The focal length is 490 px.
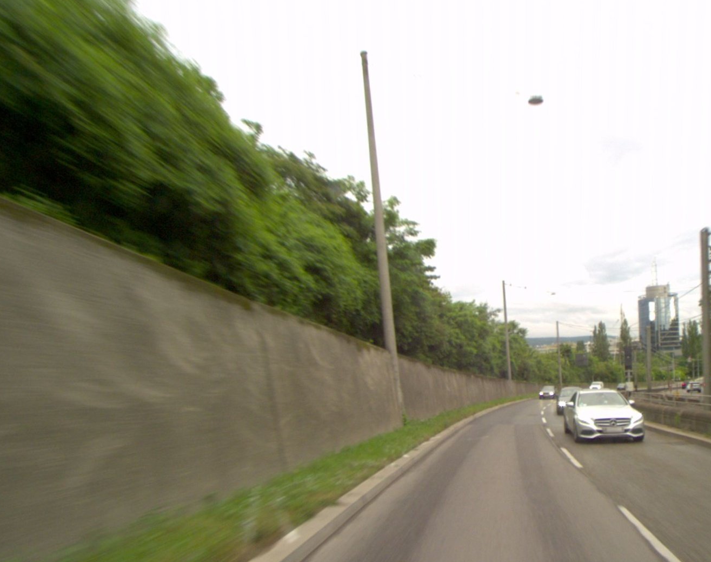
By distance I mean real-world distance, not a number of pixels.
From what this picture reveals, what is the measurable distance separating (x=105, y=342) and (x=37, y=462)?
50.3 inches

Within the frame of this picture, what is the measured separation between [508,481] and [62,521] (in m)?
6.19

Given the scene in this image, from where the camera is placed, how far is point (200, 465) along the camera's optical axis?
595cm

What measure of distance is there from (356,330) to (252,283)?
29.7 feet

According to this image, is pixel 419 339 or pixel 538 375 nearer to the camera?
pixel 419 339

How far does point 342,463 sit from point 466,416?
13.6 metres

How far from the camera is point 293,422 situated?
8424 millimetres

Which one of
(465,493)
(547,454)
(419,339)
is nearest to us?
(465,493)

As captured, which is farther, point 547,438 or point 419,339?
point 419,339

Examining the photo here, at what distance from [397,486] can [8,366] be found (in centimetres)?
549

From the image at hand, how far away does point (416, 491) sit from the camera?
7526 millimetres

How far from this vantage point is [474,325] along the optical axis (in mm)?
34504

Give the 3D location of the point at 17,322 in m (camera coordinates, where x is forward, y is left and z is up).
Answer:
(4.50, 2.39, -0.38)

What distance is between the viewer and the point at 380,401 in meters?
13.6

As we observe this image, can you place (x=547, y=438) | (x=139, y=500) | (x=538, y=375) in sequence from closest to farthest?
1. (x=139, y=500)
2. (x=547, y=438)
3. (x=538, y=375)

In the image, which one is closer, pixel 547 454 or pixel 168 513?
pixel 168 513

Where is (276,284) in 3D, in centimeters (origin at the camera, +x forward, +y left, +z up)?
(1123, 147, -14)

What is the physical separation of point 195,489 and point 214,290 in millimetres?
5847

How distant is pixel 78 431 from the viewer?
15.3ft

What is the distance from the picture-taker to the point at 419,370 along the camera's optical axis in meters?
19.5

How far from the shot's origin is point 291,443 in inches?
320

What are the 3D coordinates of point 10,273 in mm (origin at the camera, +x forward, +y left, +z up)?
(4618, 2442, -33)

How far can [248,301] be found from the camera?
422 inches
